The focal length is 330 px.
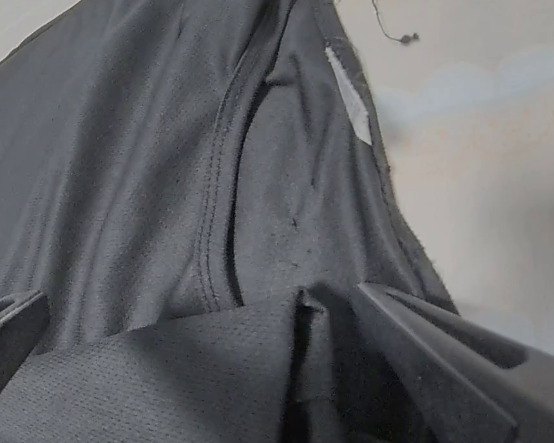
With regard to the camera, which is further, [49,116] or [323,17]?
[49,116]

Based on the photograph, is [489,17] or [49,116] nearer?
[489,17]

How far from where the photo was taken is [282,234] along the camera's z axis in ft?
0.371

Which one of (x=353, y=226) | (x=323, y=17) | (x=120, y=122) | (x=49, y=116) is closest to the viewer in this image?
(x=353, y=226)

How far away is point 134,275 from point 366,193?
89 millimetres

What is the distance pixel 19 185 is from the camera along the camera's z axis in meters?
0.167

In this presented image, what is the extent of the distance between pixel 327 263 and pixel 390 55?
7.7cm

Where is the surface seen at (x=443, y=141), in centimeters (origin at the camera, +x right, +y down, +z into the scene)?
(5.3, -2.2, 10.2)

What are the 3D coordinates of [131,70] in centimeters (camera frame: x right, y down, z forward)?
(-7.5, -7.8, 15.1)

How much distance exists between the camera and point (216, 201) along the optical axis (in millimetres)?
121

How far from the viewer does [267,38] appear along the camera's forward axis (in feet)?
0.410

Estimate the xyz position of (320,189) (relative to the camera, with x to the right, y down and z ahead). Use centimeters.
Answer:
(1.4, -1.0, 10.9)

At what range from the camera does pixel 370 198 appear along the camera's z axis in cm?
10.0

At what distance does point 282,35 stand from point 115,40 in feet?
0.323

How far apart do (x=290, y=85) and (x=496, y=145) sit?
75 mm

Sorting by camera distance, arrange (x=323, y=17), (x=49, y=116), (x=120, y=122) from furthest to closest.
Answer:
1. (x=49, y=116)
2. (x=120, y=122)
3. (x=323, y=17)

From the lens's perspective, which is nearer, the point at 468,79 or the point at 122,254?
the point at 468,79

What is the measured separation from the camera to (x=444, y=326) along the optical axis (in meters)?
0.078

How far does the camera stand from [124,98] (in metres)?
0.149

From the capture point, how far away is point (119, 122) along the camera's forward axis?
14.7 centimetres

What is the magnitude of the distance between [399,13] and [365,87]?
0.039 m

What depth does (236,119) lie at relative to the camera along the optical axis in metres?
0.126

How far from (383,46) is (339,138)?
0.145 ft
